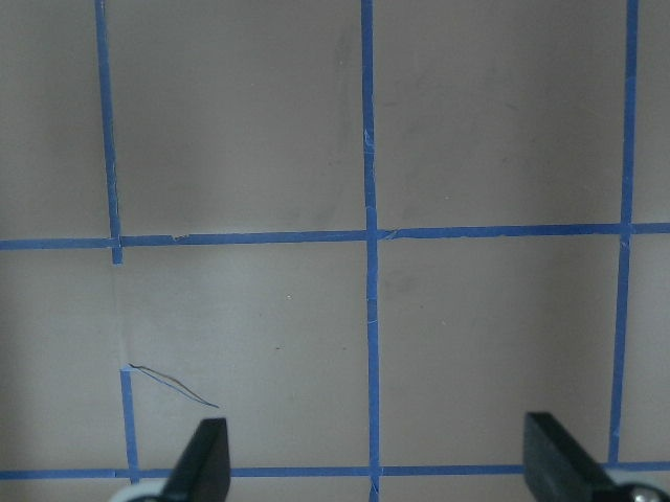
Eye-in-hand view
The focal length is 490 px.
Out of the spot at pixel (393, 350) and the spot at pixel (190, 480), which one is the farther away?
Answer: spot at pixel (393, 350)
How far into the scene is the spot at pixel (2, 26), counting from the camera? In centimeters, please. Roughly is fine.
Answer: 45
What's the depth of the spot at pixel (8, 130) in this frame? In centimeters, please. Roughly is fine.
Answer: 46
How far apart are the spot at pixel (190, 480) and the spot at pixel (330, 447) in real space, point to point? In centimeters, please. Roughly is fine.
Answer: 41
